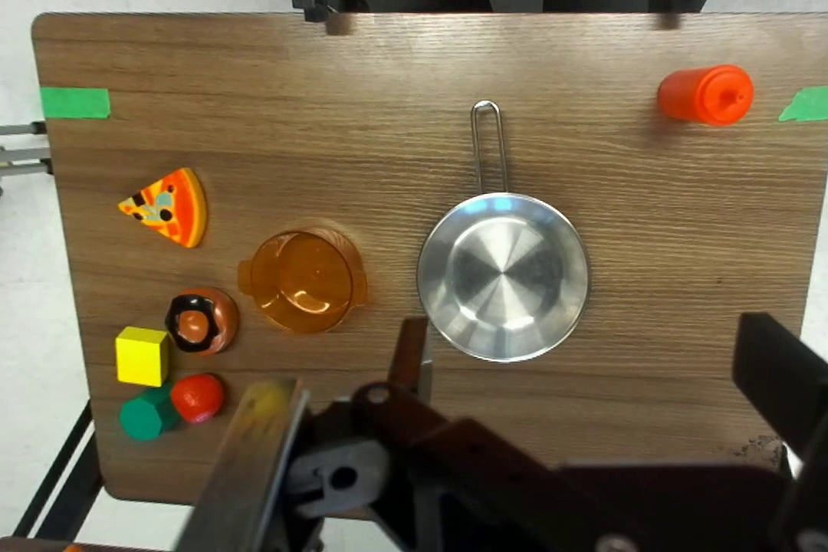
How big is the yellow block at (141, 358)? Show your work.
True size ≈ 5.0 cm
Opposite edges: (138, 385), (145, 328)
Size in pixels = √((145 − 138)² + (385 − 328)²) = 57 px
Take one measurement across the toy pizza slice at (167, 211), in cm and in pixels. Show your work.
True size ≈ 5.8 cm
Opposite edges: (151, 183), (188, 247)
Size in pixels = √((188 − 151)² + (247 − 183)²) = 74 px
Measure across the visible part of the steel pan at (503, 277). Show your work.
True size ≈ 11.9 cm
Opposite edges: (445, 215), (588, 267)
Size in pixels = √((588 − 445)² + (267 − 215)²) = 152 px
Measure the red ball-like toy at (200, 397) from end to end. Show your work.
True size ≈ 4.1 cm
Opposite edges: (191, 375), (209, 419)
Size in pixels = √((209 − 191)² + (419 − 375)²) = 48 px
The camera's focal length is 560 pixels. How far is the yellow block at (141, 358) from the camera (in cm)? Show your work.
Depth = focal length × true size / size in pixels = 560 × 5.0 / 57 = 49.1 cm
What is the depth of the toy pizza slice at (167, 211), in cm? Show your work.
Depth = focal length × true size / size in pixels = 560 × 5.8 / 74 = 43.9 cm
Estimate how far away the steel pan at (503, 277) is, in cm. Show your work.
Depth = focal length × true size / size in pixels = 560 × 11.9 / 152 = 43.8 cm
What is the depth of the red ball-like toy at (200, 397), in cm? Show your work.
Depth = focal length × true size / size in pixels = 560 × 4.1 / 48 = 47.8 cm
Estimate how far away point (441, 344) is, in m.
0.49
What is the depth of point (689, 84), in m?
0.35
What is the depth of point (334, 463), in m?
0.11
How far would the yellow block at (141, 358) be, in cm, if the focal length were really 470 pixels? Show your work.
Depth = focal length × true size / size in pixels = 470 × 5.0 / 57 = 41.2 cm
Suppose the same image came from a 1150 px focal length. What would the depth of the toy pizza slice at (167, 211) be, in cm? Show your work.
Depth = focal length × true size / size in pixels = 1150 × 5.8 / 74 = 90.1 cm
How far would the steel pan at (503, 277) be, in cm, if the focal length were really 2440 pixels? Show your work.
Depth = focal length × true size / size in pixels = 2440 × 11.9 / 152 = 191.0 cm
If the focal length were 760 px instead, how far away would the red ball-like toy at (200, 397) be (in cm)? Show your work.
Depth = focal length × true size / size in pixels = 760 × 4.1 / 48 = 64.9 cm
